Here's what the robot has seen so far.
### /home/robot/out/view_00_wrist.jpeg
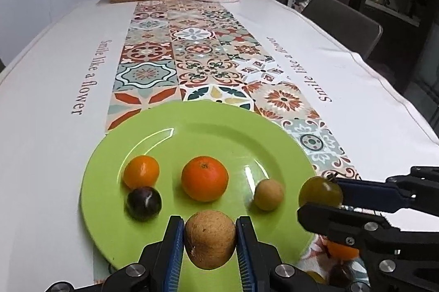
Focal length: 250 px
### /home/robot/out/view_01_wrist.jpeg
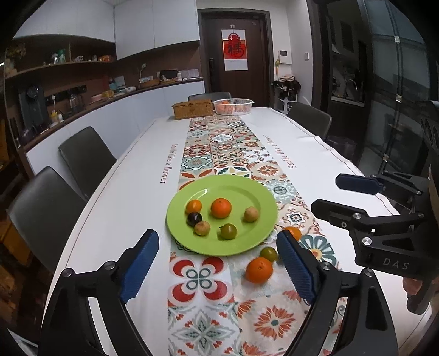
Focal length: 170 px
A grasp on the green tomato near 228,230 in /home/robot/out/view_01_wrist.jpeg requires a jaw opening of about twenty-nine millimetres.
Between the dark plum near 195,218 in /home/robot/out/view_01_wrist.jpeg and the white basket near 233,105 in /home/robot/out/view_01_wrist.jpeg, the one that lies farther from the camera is the white basket.
